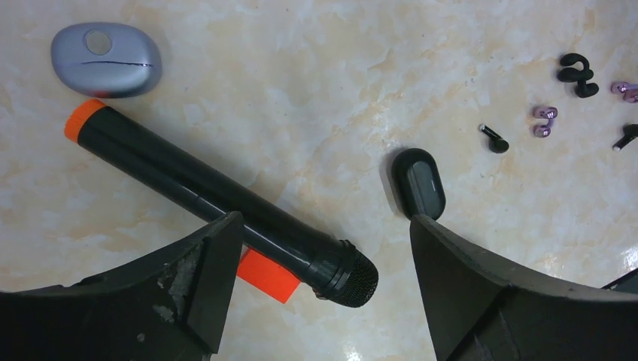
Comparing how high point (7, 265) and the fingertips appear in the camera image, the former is lower.
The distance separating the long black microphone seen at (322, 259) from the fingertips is 9.7 centimeters.
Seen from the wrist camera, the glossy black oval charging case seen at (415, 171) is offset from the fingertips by 7.5 centimeters right.
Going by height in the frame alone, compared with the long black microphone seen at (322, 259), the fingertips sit higher.
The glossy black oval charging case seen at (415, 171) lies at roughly 26.6 centimeters from the camera.
